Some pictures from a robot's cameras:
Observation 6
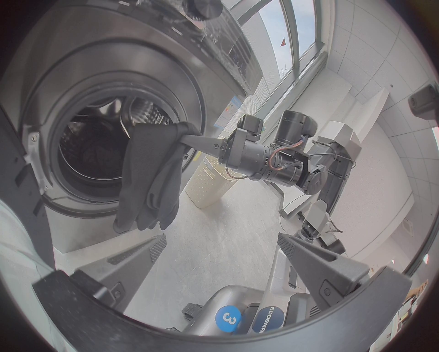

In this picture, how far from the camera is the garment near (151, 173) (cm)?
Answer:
I'd estimate 17.2 centimeters.
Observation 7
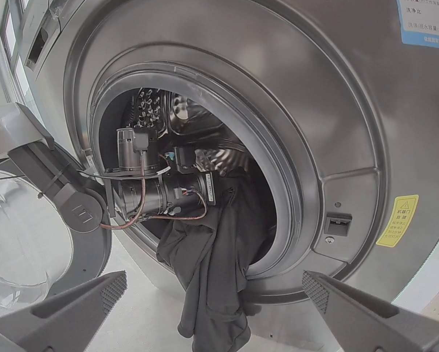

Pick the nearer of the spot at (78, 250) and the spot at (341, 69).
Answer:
The spot at (341, 69), I think.
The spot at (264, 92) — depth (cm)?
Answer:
About 12.3 centimeters.
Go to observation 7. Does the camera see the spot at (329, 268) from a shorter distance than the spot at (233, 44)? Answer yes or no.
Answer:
No
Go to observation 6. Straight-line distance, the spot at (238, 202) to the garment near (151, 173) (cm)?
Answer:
Around 119.7 centimeters, point to point.
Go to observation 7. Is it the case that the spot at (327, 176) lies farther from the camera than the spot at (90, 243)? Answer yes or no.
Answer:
No
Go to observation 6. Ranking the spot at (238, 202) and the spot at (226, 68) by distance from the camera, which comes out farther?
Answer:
The spot at (238, 202), by depth.
